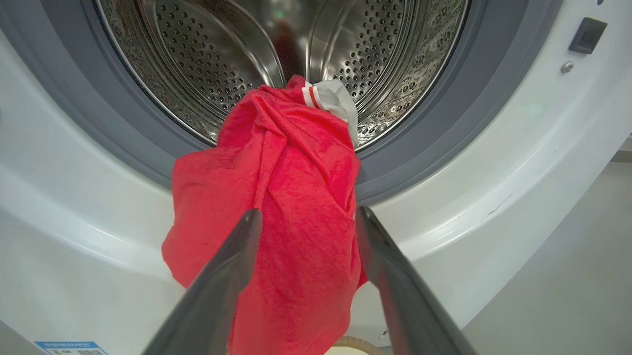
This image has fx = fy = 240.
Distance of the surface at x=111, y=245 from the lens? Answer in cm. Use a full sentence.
The surface at x=111, y=245 is at a depth of 18.5 cm.
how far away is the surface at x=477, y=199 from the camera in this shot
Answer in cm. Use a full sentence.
The estimated depth of the surface at x=477, y=199 from the camera is 21.0 cm.
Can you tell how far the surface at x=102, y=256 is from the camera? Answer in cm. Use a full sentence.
Seen from the camera, the surface at x=102, y=256 lies at a depth of 18.0 cm.
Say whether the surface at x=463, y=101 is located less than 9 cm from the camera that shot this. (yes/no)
no
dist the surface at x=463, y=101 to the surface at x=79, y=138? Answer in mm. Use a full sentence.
The estimated distance from the surface at x=79, y=138 to the surface at x=463, y=101 is 254 mm.
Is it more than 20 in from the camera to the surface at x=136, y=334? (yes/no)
no
